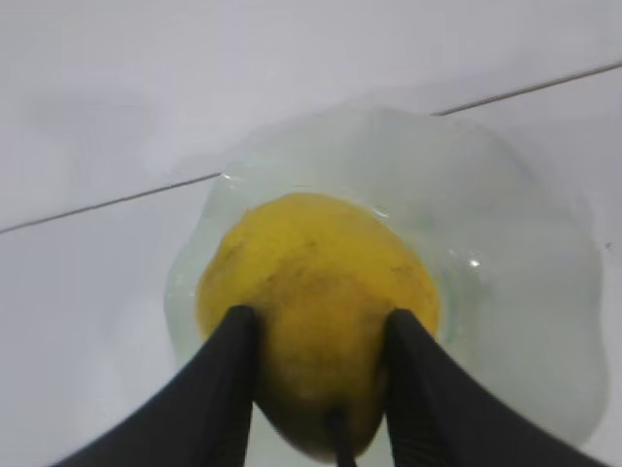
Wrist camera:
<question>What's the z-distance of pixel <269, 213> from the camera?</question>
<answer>It's 0.139 metres away.</answer>
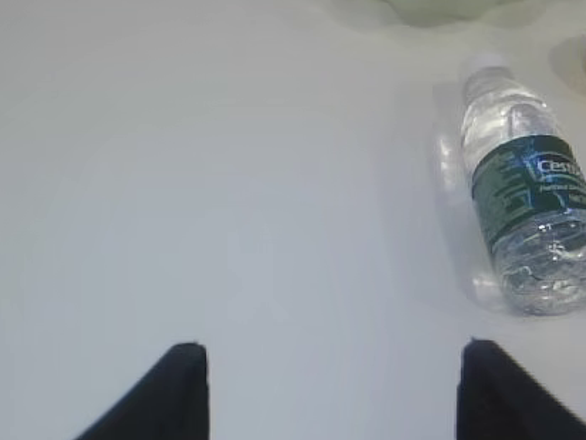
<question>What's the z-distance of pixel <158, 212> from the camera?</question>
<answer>It's 0.437 metres away.</answer>
